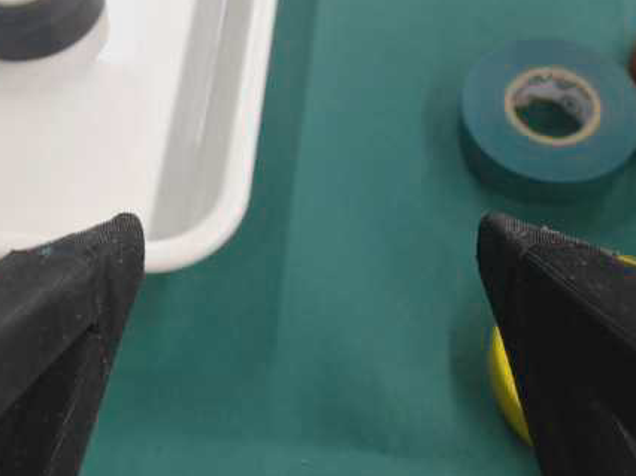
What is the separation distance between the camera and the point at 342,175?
14.83 inches

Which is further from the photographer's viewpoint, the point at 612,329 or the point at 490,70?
the point at 490,70

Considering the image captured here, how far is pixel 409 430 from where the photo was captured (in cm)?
32.8

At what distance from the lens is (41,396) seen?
0.13 metres

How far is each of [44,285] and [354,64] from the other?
299mm

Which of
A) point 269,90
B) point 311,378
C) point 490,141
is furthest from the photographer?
point 269,90

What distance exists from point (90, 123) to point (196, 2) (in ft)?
0.25

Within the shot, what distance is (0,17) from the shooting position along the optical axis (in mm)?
383

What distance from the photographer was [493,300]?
0.16 m

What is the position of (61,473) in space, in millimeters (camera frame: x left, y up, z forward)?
(35, -32, 129)

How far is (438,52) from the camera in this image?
40.7 cm

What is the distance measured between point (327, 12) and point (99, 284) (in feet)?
0.98

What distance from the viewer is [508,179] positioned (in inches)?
14.29

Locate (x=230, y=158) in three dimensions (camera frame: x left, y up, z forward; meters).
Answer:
(0.031, 0.028, 0.334)

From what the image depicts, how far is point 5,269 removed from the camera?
0.13 metres

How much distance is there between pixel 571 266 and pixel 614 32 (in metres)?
0.31

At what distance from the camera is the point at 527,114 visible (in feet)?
1.26

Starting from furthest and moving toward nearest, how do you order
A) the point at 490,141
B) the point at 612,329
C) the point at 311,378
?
1. the point at 490,141
2. the point at 311,378
3. the point at 612,329

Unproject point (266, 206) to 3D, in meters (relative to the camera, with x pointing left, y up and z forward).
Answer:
(0.020, 0.012, 0.369)

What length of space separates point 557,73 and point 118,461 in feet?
0.73

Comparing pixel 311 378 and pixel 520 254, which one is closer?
pixel 520 254

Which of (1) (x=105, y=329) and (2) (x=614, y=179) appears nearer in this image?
(1) (x=105, y=329)

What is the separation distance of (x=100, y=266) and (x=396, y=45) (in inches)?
11.47
